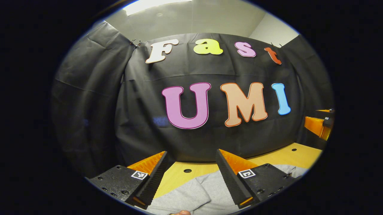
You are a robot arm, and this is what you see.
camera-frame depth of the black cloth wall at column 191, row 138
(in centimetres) Approximately 59.7 centimetres
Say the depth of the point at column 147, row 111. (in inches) Approximately 24.7 inches
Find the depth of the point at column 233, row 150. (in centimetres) Approximately 56.8 centimetres
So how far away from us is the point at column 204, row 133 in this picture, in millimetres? Approximately 584 millimetres
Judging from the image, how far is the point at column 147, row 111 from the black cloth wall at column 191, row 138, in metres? Approximately 0.370 metres
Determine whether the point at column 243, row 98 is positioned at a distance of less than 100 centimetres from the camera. Yes
